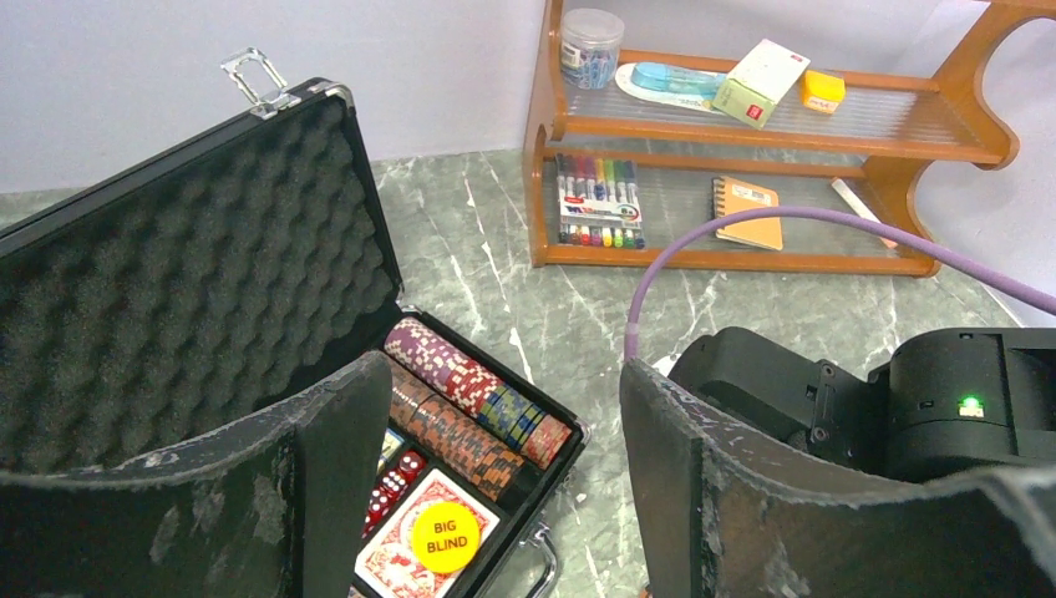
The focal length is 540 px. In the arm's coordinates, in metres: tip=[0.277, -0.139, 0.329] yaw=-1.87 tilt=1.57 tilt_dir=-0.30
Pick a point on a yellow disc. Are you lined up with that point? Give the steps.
Yellow disc: at (445, 536)
Where the gripper would land, going straight down: (455, 593)
Error right in the picture ≈ -0.012 m
Error up in the picture ≈ 0.031 m
Picture right, in the arm's axes = (cos(yaw), sin(yaw)) = (cos(-1.87), sin(-1.87)) = (-0.295, -0.956)
Picture up, in the arm's axes = (-sin(yaw), cos(yaw)) = (0.956, -0.295)
Move = error right * picture right + error up * picture up = -0.012 * (-0.295, -0.956) + 0.031 * (0.956, -0.295) = (0.033, 0.002) m
Target = tip + move = (0.277, -0.139) + (0.033, 0.002) = (0.310, -0.137) m
Distance to move = sqrt(0.033^2 + 0.002^2) = 0.033 m
Lined up (within 0.02 m)? 0.033 >= 0.02, so no
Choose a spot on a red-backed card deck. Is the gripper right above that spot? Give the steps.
Red-backed card deck: at (390, 569)
Where the gripper would land, going straight down: (455, 593)
Error right in the picture ≈ -0.048 m
Error up in the picture ≈ 0.008 m
Picture right, in the arm's axes = (cos(yaw), sin(yaw)) = (cos(-1.87), sin(-1.87)) = (-0.295, -0.956)
Picture up, in the arm's axes = (-sin(yaw), cos(yaw)) = (0.956, -0.295)
Move = error right * picture right + error up * picture up = -0.048 * (-0.295, -0.956) + 0.008 * (0.956, -0.295) = (0.022, 0.044) m
Target = tip + move = (0.277, -0.139) + (0.022, 0.044) = (0.299, -0.095) m
Distance to move = sqrt(0.022^2 + 0.044^2) = 0.049 m
Lined up (within 0.02 m)? 0.049 >= 0.02, so no
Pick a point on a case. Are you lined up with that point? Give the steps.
Case: at (203, 285)
Where the gripper would land, going straight down: (455, 593)
Error right in the picture ≈ -0.180 m
Error up in the picture ≈ 0.139 m
Picture right, in the arm's axes = (cos(yaw), sin(yaw)) = (cos(-1.87), sin(-1.87)) = (-0.295, -0.956)
Picture up, in the arm's axes = (-sin(yaw), cos(yaw)) = (0.956, -0.295)
Move = error right * picture right + error up * picture up = -0.180 * (-0.295, -0.956) + 0.139 * (0.956, -0.295) = (0.186, 0.131) m
Target = tip + move = (0.277, -0.139) + (0.186, 0.131) = (0.463, -0.008) m
Distance to move = sqrt(0.186^2 + 0.131^2) = 0.228 m
Lined up (within 0.02 m)? 0.228 >= 0.02, so no
